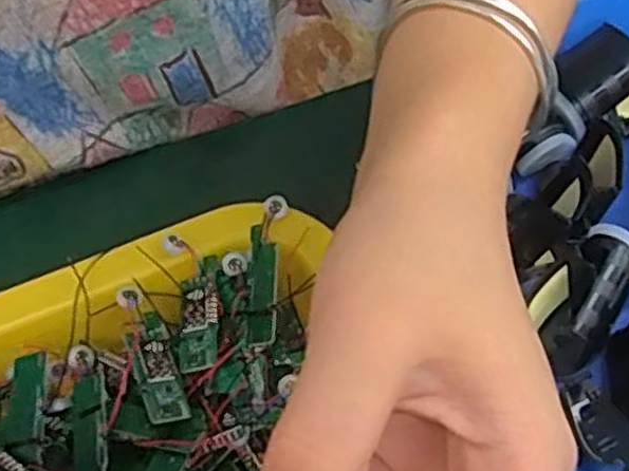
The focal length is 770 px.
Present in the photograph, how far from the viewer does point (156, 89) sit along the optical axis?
299mm

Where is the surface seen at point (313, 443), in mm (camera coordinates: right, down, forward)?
(1, 38, 139)

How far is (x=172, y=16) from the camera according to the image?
0.274 m

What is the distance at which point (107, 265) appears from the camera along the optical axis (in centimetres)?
27.6

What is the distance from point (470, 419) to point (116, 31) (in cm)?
18.0

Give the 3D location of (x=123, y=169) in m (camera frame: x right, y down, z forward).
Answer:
(-0.071, -0.024, 0.328)

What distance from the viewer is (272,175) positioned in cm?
33.2

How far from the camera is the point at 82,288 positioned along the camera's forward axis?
0.903 ft

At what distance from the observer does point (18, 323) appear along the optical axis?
276 mm

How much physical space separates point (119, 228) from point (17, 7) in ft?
0.316

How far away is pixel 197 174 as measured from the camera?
330mm

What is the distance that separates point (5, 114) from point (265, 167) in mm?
95

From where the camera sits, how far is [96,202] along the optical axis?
1.069ft

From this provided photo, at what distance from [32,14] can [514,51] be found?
14.3 cm

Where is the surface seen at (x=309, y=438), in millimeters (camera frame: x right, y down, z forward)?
(0, 37, 139)

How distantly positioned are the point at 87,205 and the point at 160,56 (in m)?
0.073

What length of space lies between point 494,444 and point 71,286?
0.554 ft

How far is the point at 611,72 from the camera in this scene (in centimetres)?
29.9
